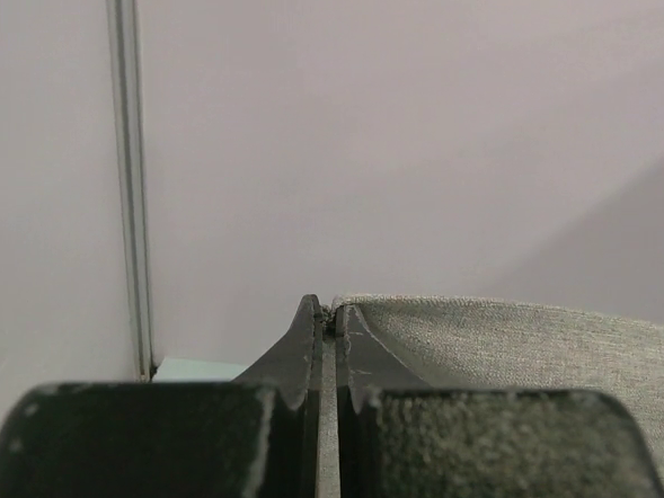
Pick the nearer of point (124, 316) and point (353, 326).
point (353, 326)
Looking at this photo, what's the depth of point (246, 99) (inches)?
26.3
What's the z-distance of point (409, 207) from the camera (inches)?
29.8
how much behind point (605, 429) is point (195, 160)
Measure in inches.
26.7
